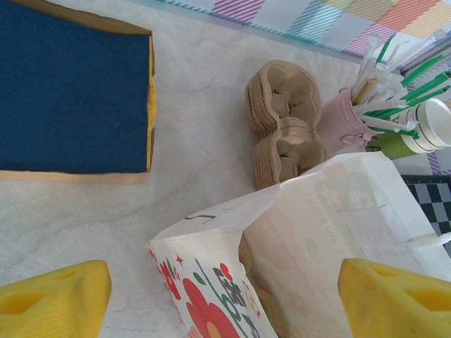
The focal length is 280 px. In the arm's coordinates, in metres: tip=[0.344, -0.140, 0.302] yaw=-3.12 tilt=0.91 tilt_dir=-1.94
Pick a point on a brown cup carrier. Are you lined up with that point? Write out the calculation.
Brown cup carrier: at (282, 93)
Where the gripper would land if lowered vertically: (120, 274)
Error right in the picture ~ 0.216 m
Error up in the picture ~ 0.279 m
Picture right, in the arm's axes = (cos(yaw), sin(yaw)) = (cos(-3.12), sin(-3.12)) = (-1.000, -0.022)
Picture up, in the arm's axes = (-sin(yaw), cos(yaw)) = (0.022, -1.000)
Move = error right * picture right + error up * picture up = 0.216 * (-1.000, -0.022) + 0.279 * (0.022, -1.000) = (-0.210, -0.284) m
New position = tip + move = (0.344, -0.140) + (-0.210, -0.284) = (0.134, -0.424) m
Distance to move = sqrt((-0.210)**2 + (-0.284)**2) = 0.353 m
Lined up (within 0.02 m)? 0.353 >= 0.02, so no
